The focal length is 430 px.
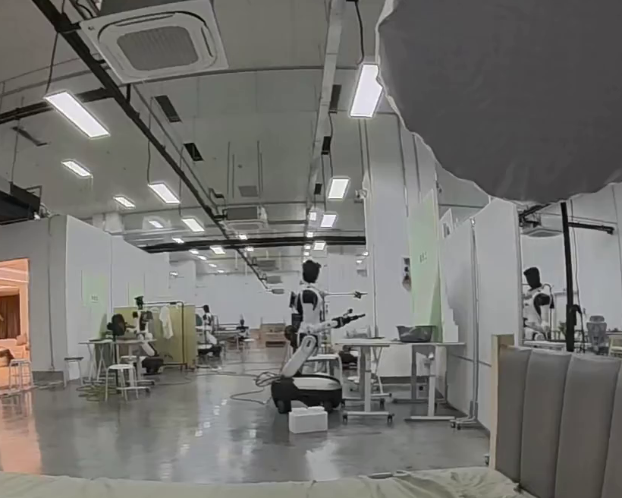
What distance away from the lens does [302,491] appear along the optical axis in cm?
96.6

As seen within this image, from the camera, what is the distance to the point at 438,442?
2971 millimetres

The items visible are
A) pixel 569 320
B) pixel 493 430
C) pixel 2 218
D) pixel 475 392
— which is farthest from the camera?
pixel 2 218

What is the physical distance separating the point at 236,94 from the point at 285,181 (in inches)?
88.35

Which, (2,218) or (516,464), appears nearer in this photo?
(516,464)

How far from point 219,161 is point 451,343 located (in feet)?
22.648

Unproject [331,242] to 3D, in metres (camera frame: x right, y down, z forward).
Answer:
(0.380, -0.129, 8.225)

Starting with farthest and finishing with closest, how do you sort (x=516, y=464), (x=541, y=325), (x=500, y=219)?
(x=541, y=325) > (x=500, y=219) > (x=516, y=464)

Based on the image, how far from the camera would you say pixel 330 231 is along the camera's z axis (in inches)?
336.93

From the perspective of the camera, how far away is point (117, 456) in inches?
107.82

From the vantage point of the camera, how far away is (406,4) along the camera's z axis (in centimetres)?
107.4

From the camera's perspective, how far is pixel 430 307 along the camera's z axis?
402.3 cm

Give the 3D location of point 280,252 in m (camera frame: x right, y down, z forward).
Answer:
(-0.586, 0.060, 8.354)

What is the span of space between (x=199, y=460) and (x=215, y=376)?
4496 mm

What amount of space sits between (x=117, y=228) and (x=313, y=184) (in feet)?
13.142

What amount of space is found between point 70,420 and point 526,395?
444.9 centimetres

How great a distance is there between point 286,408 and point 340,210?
5.209 m

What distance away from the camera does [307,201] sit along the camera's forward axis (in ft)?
29.009

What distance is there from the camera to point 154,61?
3.572 m

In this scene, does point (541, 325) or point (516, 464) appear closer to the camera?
point (516, 464)

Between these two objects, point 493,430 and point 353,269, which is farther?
point 353,269

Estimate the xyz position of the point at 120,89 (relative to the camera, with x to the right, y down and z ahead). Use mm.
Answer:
(-2270, -2120, 4941)

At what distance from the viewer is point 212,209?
8502 mm
